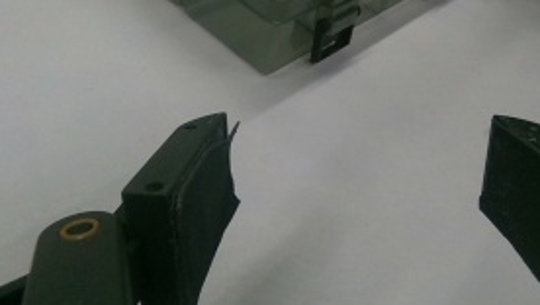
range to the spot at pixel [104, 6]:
0.220 m
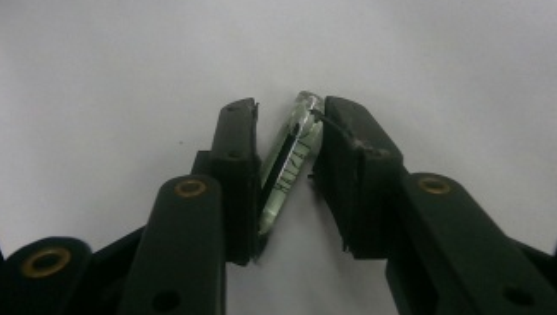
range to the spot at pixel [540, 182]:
0.104 m
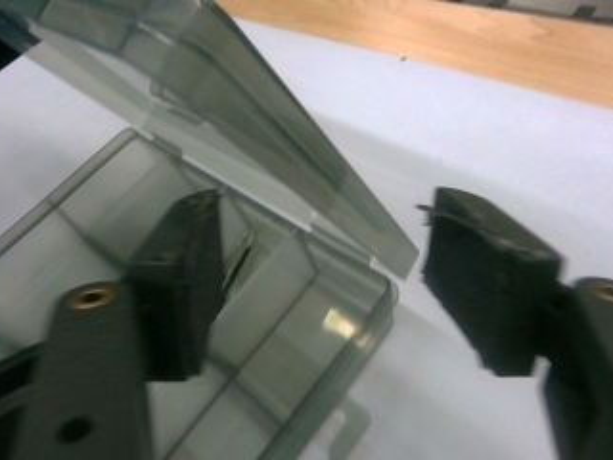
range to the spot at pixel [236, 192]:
0.211 m
